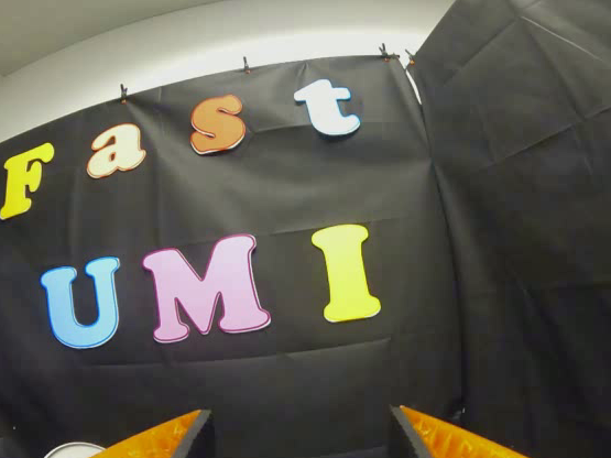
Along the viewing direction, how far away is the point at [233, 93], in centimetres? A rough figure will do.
123 cm.
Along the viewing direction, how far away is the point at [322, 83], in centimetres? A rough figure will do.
123 cm.
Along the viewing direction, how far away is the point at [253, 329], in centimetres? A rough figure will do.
98 cm.
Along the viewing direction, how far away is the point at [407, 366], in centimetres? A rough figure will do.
94 cm.
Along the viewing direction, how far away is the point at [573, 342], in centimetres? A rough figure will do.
57 cm.
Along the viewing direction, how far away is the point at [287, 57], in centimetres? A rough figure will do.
135 cm.
